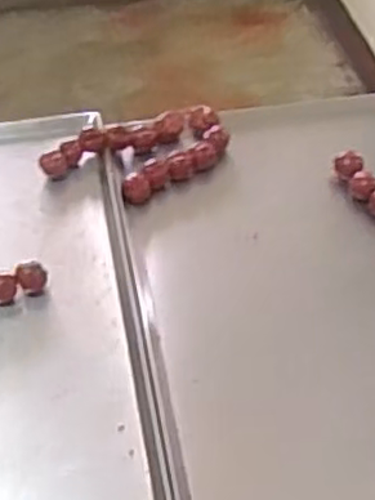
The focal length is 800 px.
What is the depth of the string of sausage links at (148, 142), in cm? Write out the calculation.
Opposite edges: (42, 172), (229, 135)
Real size: about 25.0 cm
Size in the image = sqrt((229 - 42)^2 + (172 - 135)^2) = 191 px
Distance from the camera = focal length * real size / size in the image = 800 * 25.0 / 191 = 104.7 cm
